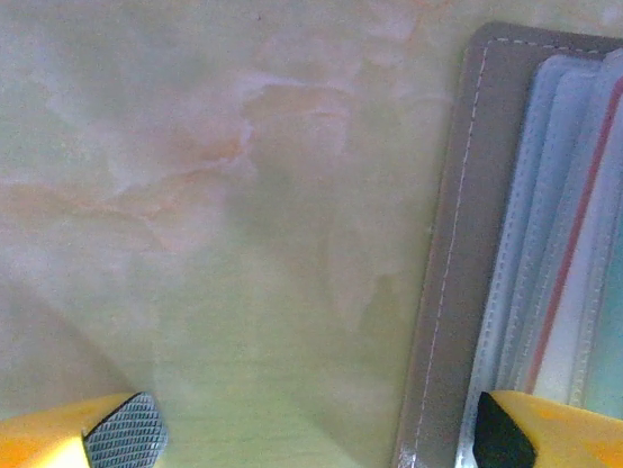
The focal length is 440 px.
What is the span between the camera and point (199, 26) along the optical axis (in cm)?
8.4

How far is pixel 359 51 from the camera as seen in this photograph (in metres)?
0.09

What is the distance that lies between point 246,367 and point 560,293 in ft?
0.22

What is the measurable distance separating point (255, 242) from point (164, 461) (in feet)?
0.17

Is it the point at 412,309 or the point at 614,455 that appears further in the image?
the point at 412,309

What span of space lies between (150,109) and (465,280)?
72mm

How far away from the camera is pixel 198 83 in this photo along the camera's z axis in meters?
0.09

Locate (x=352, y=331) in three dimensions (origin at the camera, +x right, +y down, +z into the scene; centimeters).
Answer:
(0.9, 2.1, 9.4)

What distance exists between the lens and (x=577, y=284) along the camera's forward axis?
91 millimetres

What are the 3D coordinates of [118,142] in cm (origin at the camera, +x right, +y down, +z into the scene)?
(-3.7, -1.8, 8.4)

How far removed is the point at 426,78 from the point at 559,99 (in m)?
0.03

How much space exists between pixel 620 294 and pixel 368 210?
0.06 meters

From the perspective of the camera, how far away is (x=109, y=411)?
7.7 cm

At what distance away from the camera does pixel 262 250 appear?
0.295ft

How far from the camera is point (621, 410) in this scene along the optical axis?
96 millimetres

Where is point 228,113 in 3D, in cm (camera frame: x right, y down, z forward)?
(-1.6, -2.3, 8.6)

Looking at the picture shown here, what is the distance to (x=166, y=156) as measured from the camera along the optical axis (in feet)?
0.28

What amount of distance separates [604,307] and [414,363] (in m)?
0.04

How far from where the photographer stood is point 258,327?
91 mm
